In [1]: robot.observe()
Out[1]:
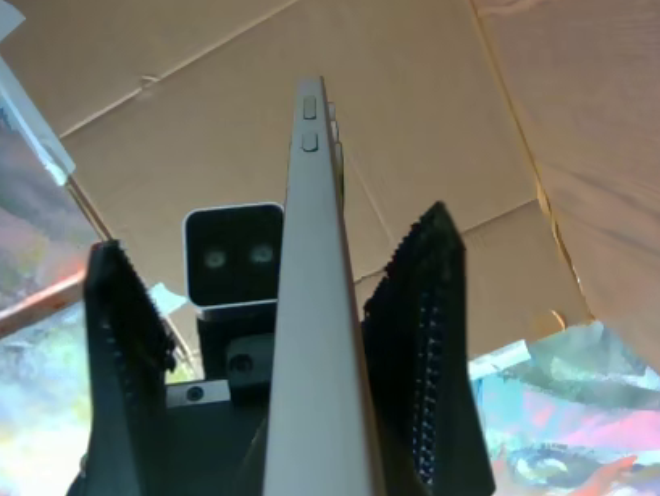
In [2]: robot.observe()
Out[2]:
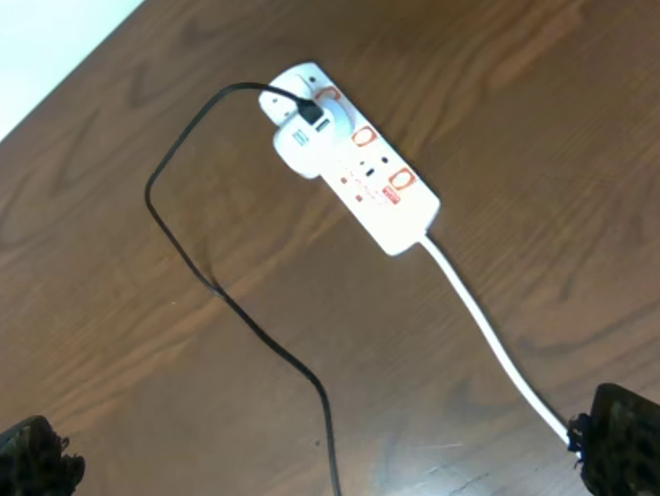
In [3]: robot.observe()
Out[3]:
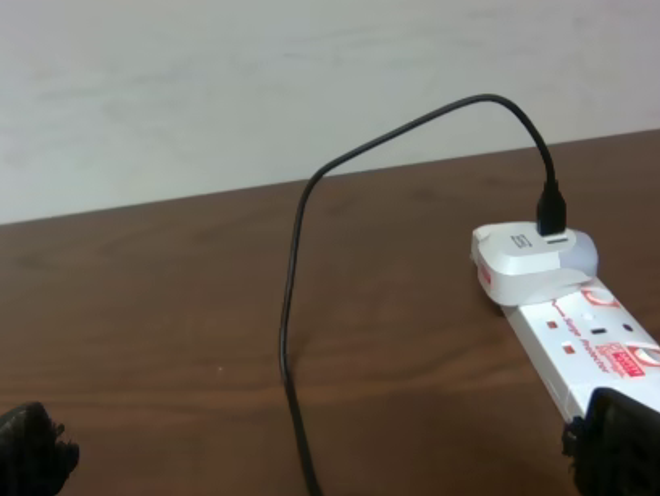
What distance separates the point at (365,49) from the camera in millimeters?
It's 550 millimetres away.
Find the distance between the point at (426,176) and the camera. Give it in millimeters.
Around 577 millimetres.
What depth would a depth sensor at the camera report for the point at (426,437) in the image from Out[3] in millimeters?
Roughly 289 millimetres.
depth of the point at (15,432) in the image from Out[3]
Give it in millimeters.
Roughly 80 millimetres from the viewpoint.
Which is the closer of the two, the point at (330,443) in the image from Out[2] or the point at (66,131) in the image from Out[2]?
Pretty sure it's the point at (330,443) in the image from Out[2].
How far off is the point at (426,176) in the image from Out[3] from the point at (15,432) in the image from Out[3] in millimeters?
Straight line: 531 millimetres.
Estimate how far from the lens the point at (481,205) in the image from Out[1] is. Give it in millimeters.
Approximately 737 millimetres.
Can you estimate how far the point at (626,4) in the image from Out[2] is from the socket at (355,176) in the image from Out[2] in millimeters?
Estimated: 275 millimetres.
